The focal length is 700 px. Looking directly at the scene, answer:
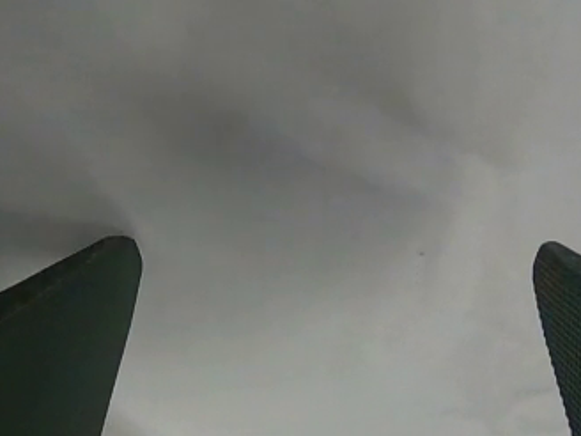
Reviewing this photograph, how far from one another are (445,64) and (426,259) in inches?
2.22

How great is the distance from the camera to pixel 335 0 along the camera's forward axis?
13.2 cm

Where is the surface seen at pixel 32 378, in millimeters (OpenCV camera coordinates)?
(-38, 23, 106)

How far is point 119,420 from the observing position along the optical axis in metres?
0.194

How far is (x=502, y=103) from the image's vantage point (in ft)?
0.509

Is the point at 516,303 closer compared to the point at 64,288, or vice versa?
the point at 64,288

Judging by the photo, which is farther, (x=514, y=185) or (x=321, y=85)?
(x=514, y=185)

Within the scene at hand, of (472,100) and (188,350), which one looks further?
(188,350)

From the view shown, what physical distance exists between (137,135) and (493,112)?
7.9 centimetres

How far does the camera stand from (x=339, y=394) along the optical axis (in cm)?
20.9

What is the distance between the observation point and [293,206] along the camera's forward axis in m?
0.161

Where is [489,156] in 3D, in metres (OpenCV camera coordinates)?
(0.048, -0.015, 0.164)

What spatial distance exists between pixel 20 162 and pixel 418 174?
0.087 meters

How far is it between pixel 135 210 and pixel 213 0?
0.050 meters

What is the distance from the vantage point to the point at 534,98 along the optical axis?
156 mm

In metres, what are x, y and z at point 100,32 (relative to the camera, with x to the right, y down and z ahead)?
(-0.035, -0.034, 0.127)

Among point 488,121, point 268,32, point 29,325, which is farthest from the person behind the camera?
point 488,121

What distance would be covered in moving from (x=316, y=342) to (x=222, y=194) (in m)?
0.058

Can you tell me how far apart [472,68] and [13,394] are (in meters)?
0.108

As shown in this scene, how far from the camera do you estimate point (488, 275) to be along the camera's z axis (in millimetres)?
190

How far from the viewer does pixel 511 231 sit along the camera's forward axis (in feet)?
0.596

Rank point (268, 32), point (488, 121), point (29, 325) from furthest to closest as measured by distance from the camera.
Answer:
point (488, 121) → point (268, 32) → point (29, 325)

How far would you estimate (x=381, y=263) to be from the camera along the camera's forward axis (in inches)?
7.03
